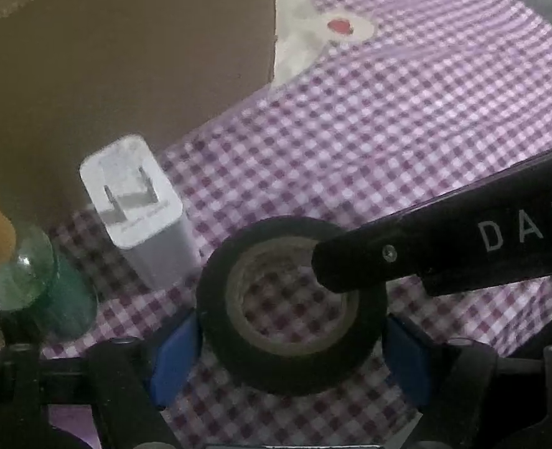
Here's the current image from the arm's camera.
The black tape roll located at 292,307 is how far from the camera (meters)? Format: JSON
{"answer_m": 0.184}
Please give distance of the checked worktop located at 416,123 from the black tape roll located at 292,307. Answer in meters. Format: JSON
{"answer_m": 0.115}
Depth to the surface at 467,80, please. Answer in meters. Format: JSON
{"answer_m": 0.243}
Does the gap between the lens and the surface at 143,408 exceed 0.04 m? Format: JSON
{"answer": true}
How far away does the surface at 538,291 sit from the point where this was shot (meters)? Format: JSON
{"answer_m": 0.185}
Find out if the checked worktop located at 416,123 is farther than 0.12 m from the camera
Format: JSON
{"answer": true}
